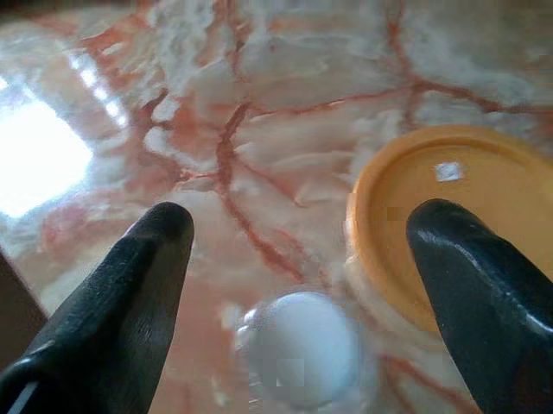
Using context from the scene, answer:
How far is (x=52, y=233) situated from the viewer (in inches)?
10.28

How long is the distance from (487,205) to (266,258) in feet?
0.443

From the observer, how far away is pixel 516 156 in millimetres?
192

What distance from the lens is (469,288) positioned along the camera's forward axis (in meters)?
0.071

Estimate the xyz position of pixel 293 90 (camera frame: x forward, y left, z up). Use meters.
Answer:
(0.310, -0.013, 0.099)

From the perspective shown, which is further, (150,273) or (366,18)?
(366,18)

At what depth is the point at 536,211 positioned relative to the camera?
7.22 inches

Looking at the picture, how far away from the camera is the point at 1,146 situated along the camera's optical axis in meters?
0.309

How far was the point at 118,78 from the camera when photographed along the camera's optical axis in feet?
1.105

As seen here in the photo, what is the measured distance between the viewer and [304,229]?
0.244m

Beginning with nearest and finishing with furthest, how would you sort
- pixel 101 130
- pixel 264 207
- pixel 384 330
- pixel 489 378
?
1. pixel 489 378
2. pixel 384 330
3. pixel 264 207
4. pixel 101 130

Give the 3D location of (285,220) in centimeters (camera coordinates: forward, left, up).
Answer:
(24.9, -0.5, -1.3)

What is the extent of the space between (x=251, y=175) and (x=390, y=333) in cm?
14.6

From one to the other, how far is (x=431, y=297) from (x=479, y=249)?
0.022 meters

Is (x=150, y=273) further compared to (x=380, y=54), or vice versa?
(x=380, y=54)

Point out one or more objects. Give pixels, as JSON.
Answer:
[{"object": "small water bottle", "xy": [302, 346]}]

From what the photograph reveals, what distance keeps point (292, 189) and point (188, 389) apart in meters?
0.147

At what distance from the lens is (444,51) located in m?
0.319
